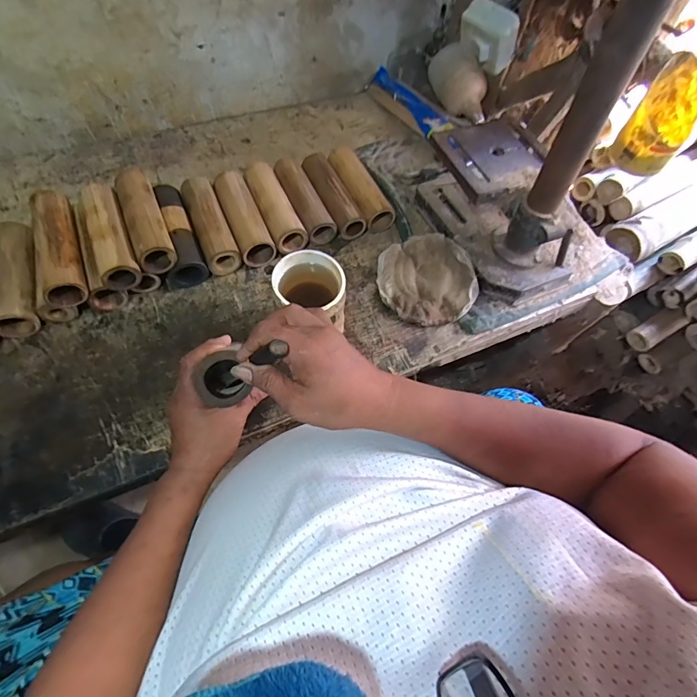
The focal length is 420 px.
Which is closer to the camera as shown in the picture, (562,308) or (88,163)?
(562,308)

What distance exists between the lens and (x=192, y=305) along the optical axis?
2.121ft

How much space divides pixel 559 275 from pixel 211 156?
2.229ft

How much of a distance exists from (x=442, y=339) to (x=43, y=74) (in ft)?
2.639

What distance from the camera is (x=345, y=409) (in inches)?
13.27

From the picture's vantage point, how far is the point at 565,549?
25.3 centimetres

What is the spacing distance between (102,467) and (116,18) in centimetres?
71.1

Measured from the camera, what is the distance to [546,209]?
590 mm

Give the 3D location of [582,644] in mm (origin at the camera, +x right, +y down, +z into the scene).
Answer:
(113, 143, 201)

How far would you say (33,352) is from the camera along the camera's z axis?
1.956 feet

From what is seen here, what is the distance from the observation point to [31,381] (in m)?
0.577

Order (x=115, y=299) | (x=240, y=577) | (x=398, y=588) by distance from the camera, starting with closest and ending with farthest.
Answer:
1. (x=398, y=588)
2. (x=240, y=577)
3. (x=115, y=299)

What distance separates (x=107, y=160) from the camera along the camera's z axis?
31.41 inches

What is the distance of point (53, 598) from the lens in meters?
0.484

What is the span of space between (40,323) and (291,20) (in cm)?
70.2

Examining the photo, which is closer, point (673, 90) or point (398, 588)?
point (398, 588)

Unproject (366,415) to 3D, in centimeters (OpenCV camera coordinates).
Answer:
(1.5, 5.5, 34.3)

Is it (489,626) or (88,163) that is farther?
(88,163)

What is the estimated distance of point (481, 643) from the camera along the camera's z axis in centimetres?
22.7

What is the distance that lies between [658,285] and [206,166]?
91.8 centimetres

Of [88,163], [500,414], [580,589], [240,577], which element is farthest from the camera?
[88,163]

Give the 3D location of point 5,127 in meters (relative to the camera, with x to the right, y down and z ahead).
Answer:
(-0.621, -0.400, 0.754)

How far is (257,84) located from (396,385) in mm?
810
